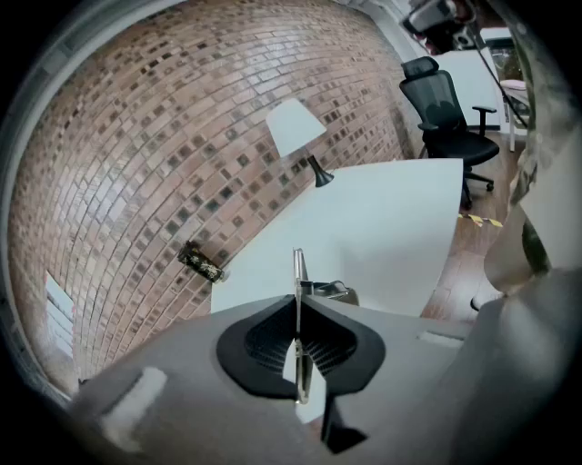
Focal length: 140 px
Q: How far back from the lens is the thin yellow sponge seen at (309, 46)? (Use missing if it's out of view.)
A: missing
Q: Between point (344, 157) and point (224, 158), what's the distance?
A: About 25.3 inches.
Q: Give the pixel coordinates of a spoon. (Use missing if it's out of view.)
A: missing
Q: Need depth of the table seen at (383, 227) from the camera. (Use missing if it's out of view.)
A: About 9.6 inches.
